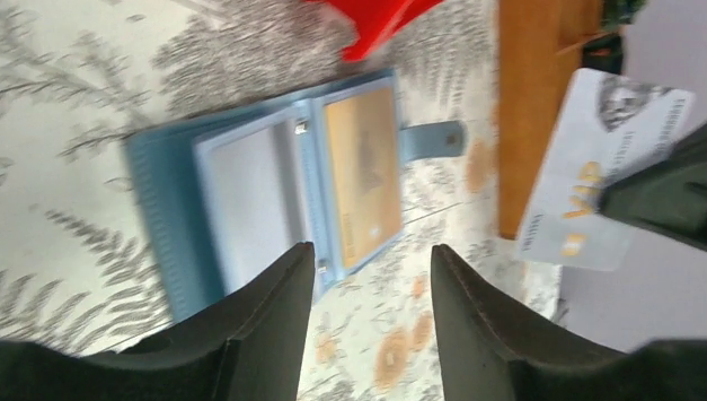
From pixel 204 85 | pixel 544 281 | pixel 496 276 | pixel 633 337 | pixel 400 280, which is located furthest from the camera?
pixel 633 337

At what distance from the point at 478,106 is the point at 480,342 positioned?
340 millimetres

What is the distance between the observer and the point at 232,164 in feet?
0.574

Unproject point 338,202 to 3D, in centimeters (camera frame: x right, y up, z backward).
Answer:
(-0.7, -0.1, -24.0)

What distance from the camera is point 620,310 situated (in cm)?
74.5

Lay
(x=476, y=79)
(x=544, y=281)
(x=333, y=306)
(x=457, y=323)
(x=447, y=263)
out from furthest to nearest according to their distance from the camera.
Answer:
(x=544, y=281)
(x=476, y=79)
(x=333, y=306)
(x=447, y=263)
(x=457, y=323)

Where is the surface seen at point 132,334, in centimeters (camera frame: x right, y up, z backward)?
(-7.6, -4.6, -17.2)

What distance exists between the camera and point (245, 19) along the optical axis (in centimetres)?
19.2

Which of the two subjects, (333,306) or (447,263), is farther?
(333,306)

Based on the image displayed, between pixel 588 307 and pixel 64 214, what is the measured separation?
803 mm

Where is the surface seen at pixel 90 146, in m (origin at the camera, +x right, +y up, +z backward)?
(-0.080, 0.017, -0.152)

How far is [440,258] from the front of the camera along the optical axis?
0.128m

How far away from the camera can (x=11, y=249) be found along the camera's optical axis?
14.0cm

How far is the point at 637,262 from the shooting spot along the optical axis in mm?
719

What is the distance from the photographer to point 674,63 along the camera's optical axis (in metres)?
0.653

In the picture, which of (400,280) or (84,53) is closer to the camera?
(84,53)

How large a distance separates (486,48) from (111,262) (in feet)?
1.069

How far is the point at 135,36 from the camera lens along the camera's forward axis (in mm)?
158

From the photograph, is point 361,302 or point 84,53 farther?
point 361,302

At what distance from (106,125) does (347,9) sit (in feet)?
0.335

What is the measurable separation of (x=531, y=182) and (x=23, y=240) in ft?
1.259

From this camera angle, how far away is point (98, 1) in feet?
0.485

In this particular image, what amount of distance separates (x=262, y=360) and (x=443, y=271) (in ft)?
0.173
